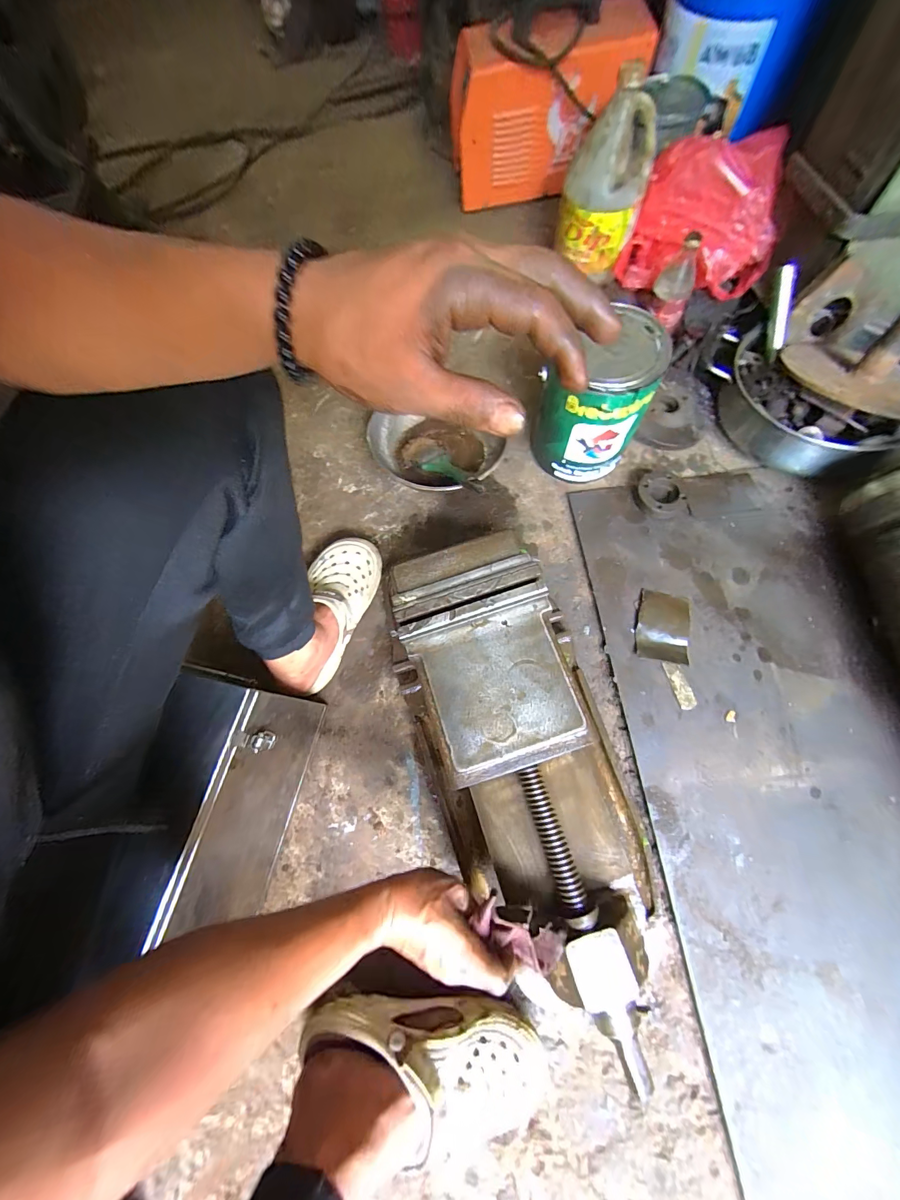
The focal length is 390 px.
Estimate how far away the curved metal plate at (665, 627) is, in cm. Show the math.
Edges: (662, 593), (662, 662)
Actual size: about 10.5 cm
Size in pixels = 662 - 593 = 69 px
Depth = focal length * actual size / size in pixels = 390 * 10.5 / 69 = 59.3 cm
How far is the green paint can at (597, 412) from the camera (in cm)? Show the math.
Edges: (640, 308), (552, 476)
Actual size: about 30.0 cm
Size in pixels = sqrt((640 - 552)^2 + (476 - 308)^2) = 190 px
Depth = focal length * actual size / size in pixels = 390 * 30.0 / 190 = 61.6 cm
